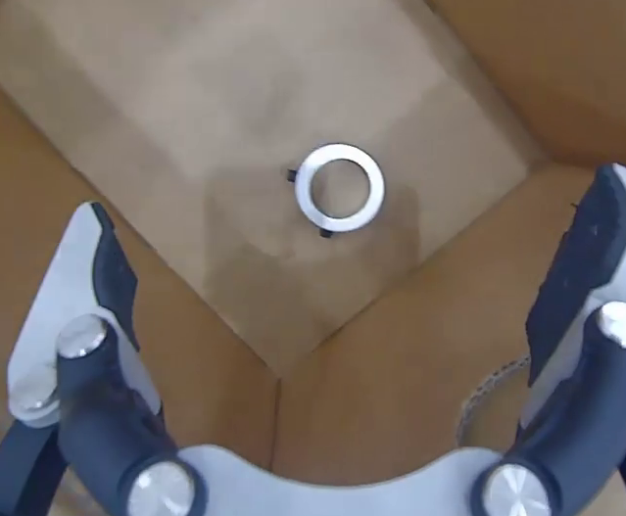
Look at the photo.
What's the distance from my viewpoint to pixel (x=200, y=5)? (in cm)
24.7 centimetres
What's the distance from my viewpoint to the open brown cardboard box @ (x=578, y=2)? (in cm)
13.9 centimetres
What's the distance from my viewpoint to pixel (x=609, y=304)? (in cm)
7.4 centimetres
What's the distance from my viewpoint to pixel (x=415, y=451)? (in cm)
18.2 centimetres
What's the distance from my viewpoint to pixel (x=457, y=330)? (in cm)
21.5 centimetres
What's the distance from my viewpoint to pixel (x=368, y=187)? (in cm)
27.5 centimetres
Need to know the nearer one: pixel (x=298, y=433) or pixel (x=592, y=287).
pixel (x=592, y=287)
What is the Euclidean distance between the open brown cardboard box @ (x=578, y=2) and pixel (x=200, y=5)? (in cm)
19.7 centimetres
